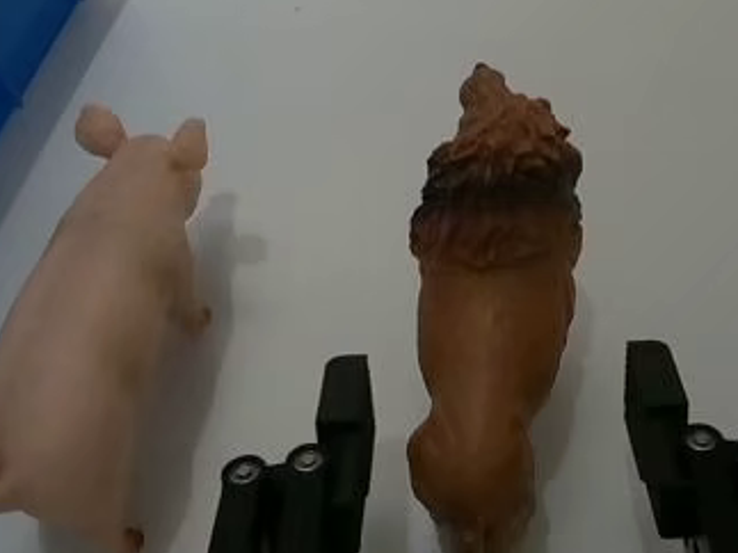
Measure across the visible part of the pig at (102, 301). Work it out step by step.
Physical size ≈ 8.1 cm
Edge pixels: (39, 518), (151, 135)
Size in pixels = sqrt((151 - 39)^2 + (518 - 135)^2) = 399 px
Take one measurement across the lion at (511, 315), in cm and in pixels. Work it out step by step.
Physical size ≈ 2.9 cm
Edge pixels: (418, 314), (573, 316)
Size in pixels = sqrt((573 - 418)^2 + (316 - 314)^2) = 155 px
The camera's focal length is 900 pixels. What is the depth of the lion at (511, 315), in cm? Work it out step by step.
Depth = focal length * physical size / size in pixels = 900 * 2.9 / 155 = 16.8 cm
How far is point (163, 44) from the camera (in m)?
0.279
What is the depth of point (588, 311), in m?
0.221
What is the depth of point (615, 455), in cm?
19.9
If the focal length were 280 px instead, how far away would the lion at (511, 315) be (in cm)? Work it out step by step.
Depth = focal length * physical size / size in pixels = 280 * 2.9 / 155 = 5.2 cm
